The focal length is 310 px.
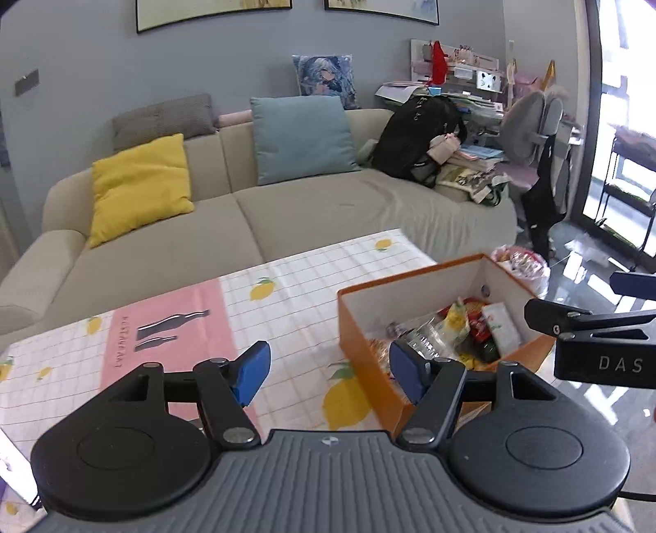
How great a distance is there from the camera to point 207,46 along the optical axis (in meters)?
1.09

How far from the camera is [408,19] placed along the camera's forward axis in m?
1.32

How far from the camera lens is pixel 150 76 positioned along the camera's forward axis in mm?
1054

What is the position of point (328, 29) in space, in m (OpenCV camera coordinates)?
(-0.005, -1.299, 1.248)

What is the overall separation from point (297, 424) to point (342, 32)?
69.47 inches

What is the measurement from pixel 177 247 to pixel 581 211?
2.49 meters

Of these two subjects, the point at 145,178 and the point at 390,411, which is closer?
the point at 390,411

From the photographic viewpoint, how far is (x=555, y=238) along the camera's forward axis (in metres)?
1.55

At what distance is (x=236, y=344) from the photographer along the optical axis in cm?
52.4

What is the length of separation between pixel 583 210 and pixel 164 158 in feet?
8.55

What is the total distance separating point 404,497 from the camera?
0.04 m

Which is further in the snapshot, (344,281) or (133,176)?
(133,176)

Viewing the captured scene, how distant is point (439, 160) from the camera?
3.657ft

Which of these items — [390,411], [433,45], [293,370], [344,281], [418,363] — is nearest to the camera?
[418,363]

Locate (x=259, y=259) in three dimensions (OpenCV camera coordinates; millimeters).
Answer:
(-185, -37, 792)

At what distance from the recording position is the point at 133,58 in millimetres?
968

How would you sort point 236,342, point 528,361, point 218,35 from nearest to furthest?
point 528,361 < point 236,342 < point 218,35

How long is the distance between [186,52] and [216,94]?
0.29 meters

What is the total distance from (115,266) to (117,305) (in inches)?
8.22

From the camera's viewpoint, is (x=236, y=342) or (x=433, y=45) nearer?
(x=236, y=342)

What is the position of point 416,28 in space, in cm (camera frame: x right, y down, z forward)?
(53.4, -150.2, 136.6)

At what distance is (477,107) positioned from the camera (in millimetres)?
1089

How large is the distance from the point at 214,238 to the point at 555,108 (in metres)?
1.53
